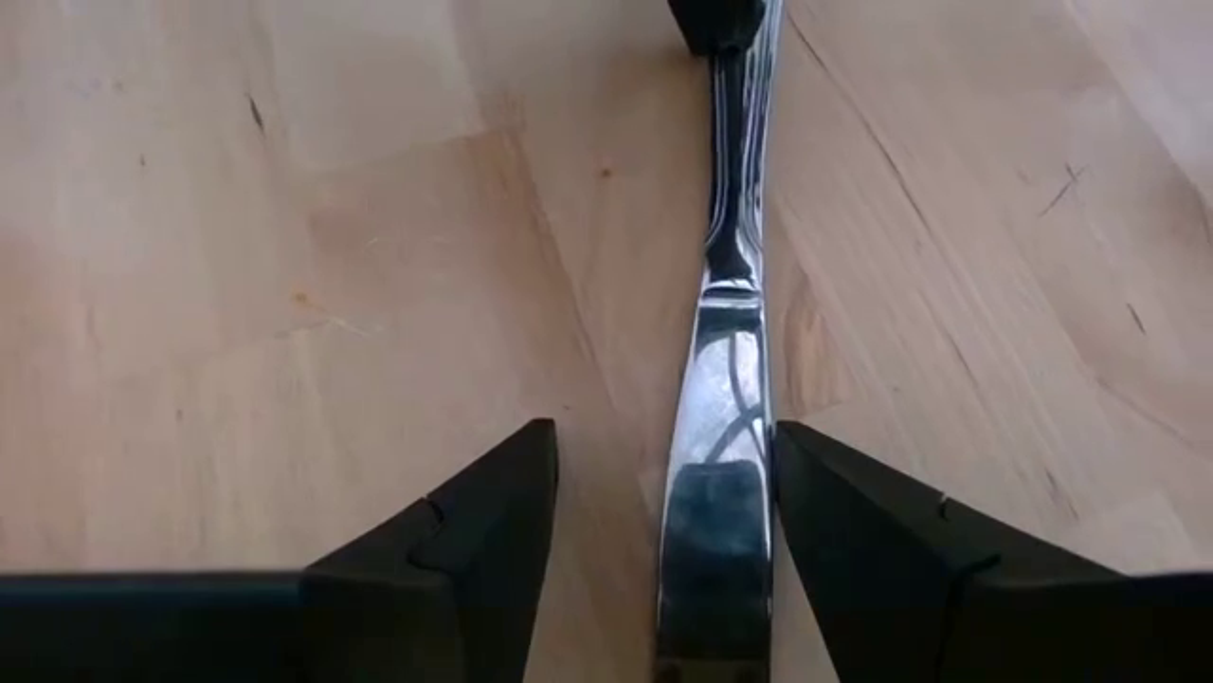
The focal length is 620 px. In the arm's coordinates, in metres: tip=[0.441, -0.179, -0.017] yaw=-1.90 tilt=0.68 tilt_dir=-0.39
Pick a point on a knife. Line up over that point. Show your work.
Knife: at (721, 456)
Going straight down, the gripper lands at: (668, 454)
Offset right in the picture ≈ 0.005 m
Offset up in the picture ≈ -0.003 m
Picture right, in the arm's axes = (cos(yaw), sin(yaw)) = (cos(-1.90), sin(-1.90)) = (-0.323, -0.946)
Picture up, in the arm's axes = (-sin(yaw), cos(yaw)) = (0.946, -0.323)
Move = offset right × picture right + offset up × picture up = 0.005 × (-0.323, -0.946) + (-0.003) × (0.946, -0.323) = (-0.004, -0.004) m
New position = tip + move = (0.441, -0.179) + (-0.004, -0.004) = (0.437, -0.183) m
Distance to move = √((-0.004)² + (-0.004)²) = 0.006 m
Lined up already (within 0.02 m)? 0.006 < 0.02, so yes
